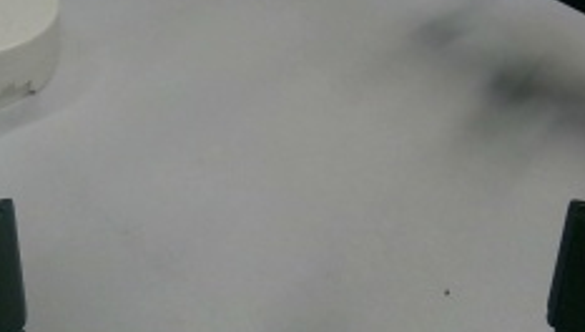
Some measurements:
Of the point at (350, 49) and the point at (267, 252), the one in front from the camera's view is the point at (267, 252).
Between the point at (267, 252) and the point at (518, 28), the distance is 14 inches.
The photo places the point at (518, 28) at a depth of 18 inches.
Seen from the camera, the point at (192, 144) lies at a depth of 9 inches.
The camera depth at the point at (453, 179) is 11 inches.
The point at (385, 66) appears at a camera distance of 14 inches.
